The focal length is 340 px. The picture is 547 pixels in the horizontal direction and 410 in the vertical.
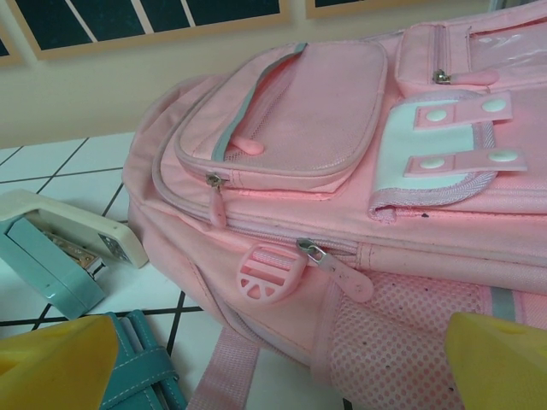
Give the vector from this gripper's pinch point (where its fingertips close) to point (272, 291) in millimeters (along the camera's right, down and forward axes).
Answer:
(-3, 10, 87)

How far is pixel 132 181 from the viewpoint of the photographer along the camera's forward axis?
0.253 m

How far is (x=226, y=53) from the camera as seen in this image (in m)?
0.434

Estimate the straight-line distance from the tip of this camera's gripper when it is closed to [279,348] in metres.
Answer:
0.093

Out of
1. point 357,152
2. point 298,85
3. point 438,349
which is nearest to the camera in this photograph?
point 438,349

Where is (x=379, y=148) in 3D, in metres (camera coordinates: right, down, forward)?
(0.071, -0.040, 0.225)

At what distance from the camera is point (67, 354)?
7.4 cm

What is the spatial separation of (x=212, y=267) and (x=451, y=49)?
0.268 metres

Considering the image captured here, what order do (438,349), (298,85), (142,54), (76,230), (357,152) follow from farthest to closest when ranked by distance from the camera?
(142,54), (298,85), (76,230), (357,152), (438,349)

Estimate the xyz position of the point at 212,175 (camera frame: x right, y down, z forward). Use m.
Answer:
(-0.041, -0.022, 0.226)

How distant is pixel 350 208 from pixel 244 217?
0.064 metres

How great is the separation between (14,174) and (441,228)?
476 millimetres

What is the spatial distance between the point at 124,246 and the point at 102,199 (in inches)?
4.90

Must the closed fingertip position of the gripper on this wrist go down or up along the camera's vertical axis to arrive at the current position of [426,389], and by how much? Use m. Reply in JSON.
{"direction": "down", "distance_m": 0.045}

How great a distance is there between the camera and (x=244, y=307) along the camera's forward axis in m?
0.181

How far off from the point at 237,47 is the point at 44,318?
36.3 cm

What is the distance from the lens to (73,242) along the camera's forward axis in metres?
0.281

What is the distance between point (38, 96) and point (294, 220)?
1.507ft

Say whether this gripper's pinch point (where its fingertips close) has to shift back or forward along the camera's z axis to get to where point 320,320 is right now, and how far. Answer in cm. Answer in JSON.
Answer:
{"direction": "forward", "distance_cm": 7.9}

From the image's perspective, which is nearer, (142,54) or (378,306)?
(378,306)

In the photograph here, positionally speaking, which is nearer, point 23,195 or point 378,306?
point 378,306

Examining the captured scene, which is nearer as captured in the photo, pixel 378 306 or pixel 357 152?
pixel 378 306

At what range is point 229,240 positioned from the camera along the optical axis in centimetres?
21.0

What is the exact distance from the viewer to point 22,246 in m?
0.243

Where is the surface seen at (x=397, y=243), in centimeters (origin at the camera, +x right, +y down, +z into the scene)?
(6.4, 1.8, 17.4)

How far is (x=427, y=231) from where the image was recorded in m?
0.172

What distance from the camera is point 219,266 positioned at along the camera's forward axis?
0.197 m
